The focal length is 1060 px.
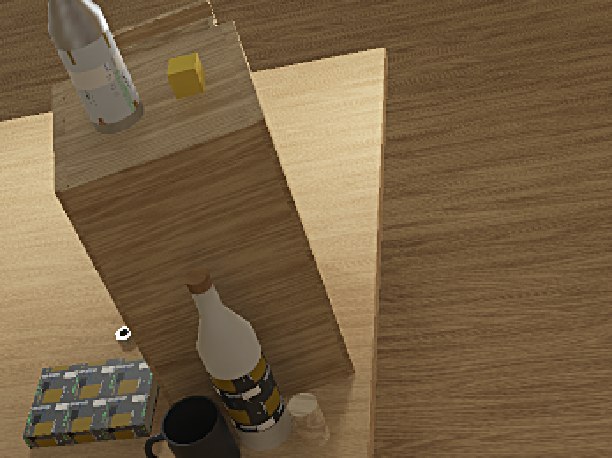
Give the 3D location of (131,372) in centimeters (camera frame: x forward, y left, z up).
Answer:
(156.9, 26.0, -21.5)

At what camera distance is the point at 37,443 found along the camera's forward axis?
153.4cm

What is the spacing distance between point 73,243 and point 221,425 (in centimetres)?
63.9

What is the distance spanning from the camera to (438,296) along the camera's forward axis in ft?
8.93

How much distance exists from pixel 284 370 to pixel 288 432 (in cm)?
8.3

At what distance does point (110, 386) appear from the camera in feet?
5.11

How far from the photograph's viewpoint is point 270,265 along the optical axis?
1.34 m

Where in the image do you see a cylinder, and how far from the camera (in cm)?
(309, 420), 138.4 cm

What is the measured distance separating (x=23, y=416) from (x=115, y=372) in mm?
165

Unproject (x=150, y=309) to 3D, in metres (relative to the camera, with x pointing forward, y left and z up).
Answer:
(1.345, 0.198, -0.103)

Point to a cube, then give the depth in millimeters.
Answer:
[186, 74], 1265 millimeters

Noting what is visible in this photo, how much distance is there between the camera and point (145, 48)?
1511 mm

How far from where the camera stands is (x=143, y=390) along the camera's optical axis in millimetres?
1536

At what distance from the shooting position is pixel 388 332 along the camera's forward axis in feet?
8.78

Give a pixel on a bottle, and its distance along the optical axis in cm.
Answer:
(238, 369), 133.2 cm

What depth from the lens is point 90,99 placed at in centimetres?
123.8
